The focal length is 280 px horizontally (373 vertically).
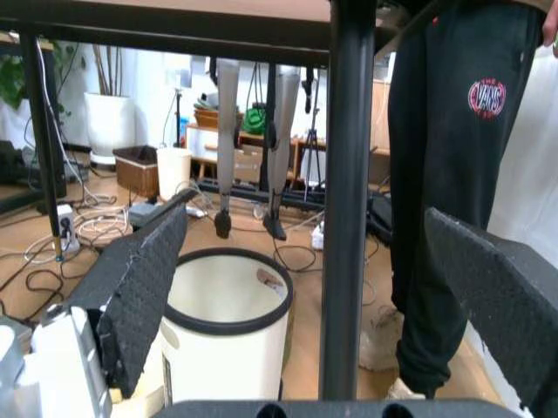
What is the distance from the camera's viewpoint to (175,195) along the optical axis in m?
1.738

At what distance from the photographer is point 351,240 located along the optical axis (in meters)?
0.310

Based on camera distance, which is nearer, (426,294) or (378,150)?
(426,294)

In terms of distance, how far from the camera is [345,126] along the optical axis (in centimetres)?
28.7

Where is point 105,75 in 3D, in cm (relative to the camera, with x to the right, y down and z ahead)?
(-157.4, -91.7, 257.4)

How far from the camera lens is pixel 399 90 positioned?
80.1 centimetres

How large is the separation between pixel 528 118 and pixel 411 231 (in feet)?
1.444

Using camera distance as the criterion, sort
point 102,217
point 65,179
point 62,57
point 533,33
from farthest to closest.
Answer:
point 62,57
point 65,179
point 102,217
point 533,33

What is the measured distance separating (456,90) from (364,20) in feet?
1.523

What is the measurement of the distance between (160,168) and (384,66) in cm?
185.3

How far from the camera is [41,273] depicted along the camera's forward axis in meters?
1.218

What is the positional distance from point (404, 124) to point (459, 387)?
670 mm

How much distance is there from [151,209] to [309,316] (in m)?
1.086

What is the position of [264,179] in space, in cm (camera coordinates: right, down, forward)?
(-8.5, -15.2, 196.8)

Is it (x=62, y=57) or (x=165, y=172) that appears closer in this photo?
(x=165, y=172)

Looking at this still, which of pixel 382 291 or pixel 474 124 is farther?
pixel 382 291

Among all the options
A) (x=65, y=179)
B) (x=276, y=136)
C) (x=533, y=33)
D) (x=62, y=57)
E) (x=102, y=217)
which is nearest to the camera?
(x=533, y=33)

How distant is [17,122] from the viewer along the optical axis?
2447mm

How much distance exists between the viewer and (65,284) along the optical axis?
46.32 inches

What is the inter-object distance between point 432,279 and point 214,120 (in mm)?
2040

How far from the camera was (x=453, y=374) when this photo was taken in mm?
963

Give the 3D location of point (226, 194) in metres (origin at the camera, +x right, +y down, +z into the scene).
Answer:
(-0.222, -0.048, 1.245)

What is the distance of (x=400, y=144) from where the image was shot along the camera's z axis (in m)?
0.826
